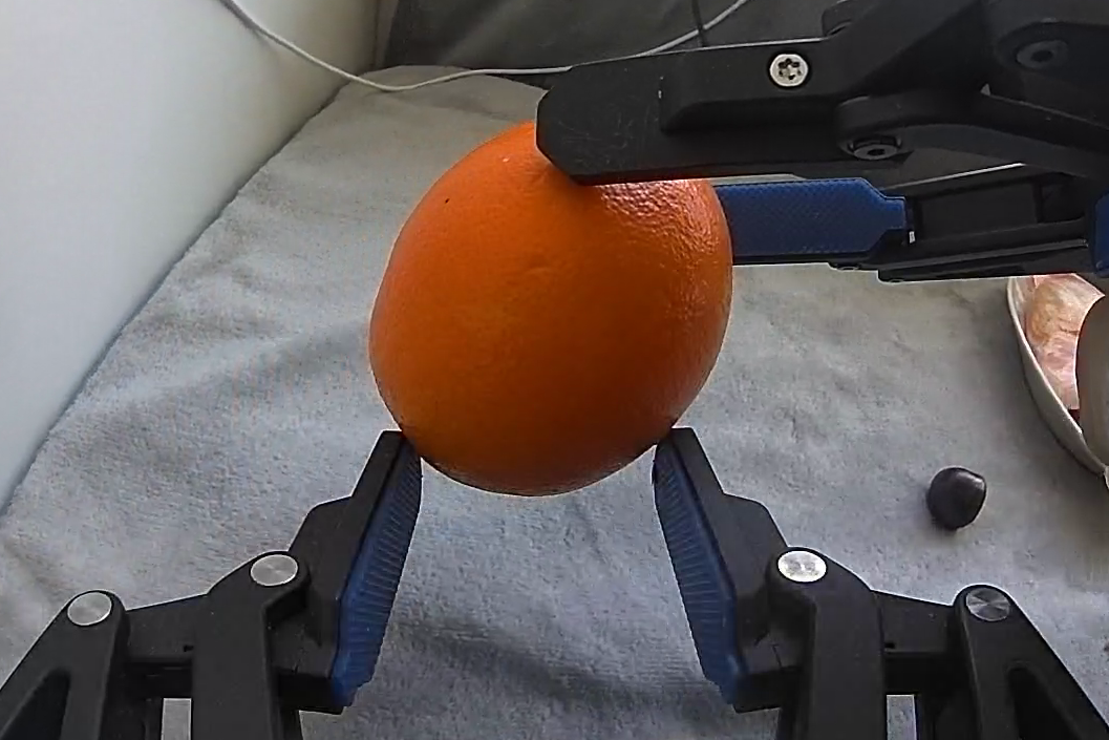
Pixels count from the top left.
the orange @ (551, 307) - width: 5.7 cm
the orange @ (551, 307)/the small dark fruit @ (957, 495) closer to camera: the orange
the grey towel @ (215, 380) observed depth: 18.7 cm
